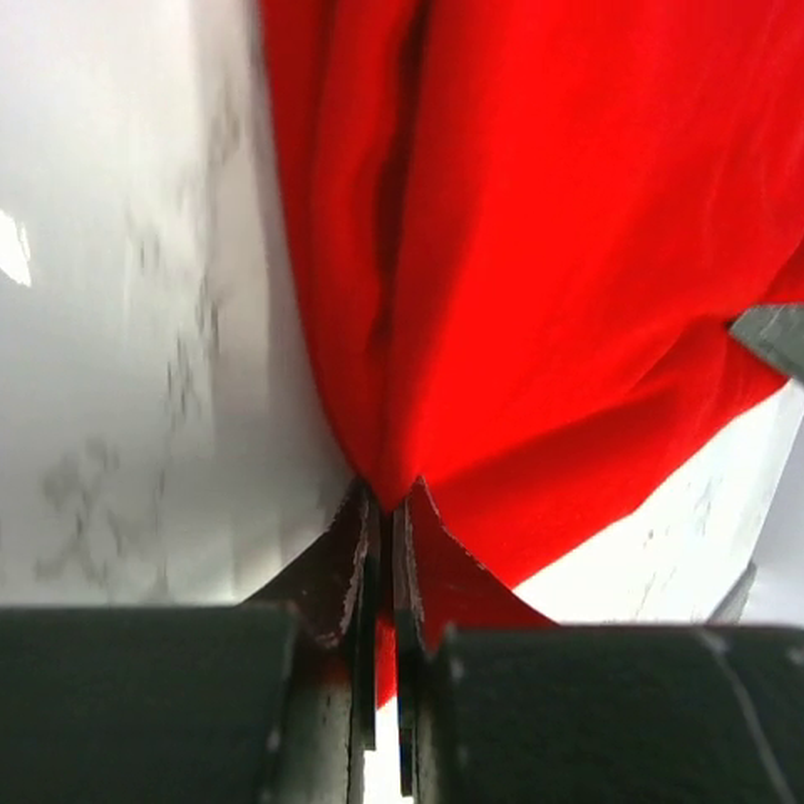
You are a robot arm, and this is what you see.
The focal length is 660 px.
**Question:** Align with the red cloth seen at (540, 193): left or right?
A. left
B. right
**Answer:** B.

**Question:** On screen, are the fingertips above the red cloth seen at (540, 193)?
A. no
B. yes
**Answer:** A.

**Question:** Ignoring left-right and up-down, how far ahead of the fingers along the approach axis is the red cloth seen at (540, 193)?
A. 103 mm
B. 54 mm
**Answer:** B.

